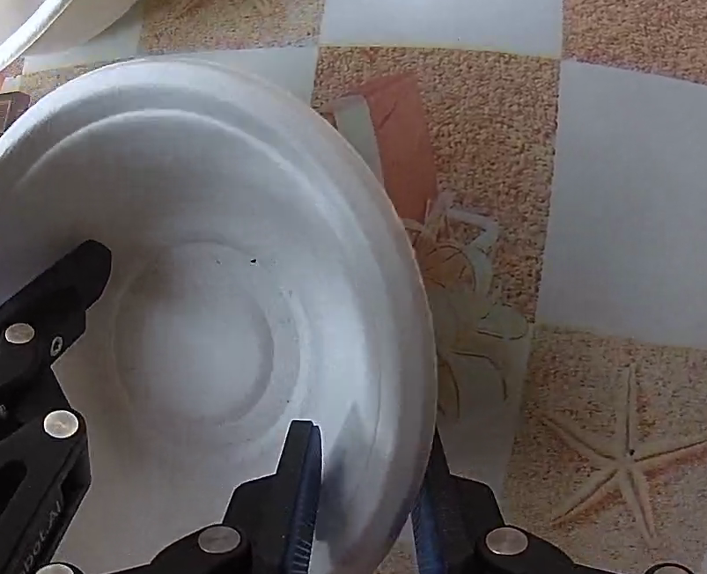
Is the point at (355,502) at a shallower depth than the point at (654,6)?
Yes.
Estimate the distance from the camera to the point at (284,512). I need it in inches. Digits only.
3
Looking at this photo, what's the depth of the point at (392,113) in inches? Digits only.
6
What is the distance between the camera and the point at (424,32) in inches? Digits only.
6
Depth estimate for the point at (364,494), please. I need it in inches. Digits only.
4
